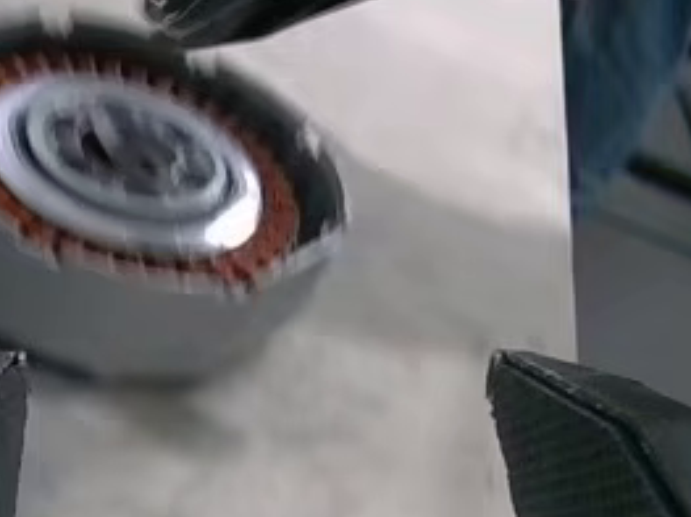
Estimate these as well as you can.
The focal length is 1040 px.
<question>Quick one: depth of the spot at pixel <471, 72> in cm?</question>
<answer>36.4 cm.</answer>
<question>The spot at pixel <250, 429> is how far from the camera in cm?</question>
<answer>18.9 cm.</answer>
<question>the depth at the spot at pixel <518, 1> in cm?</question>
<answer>44.0 cm.</answer>
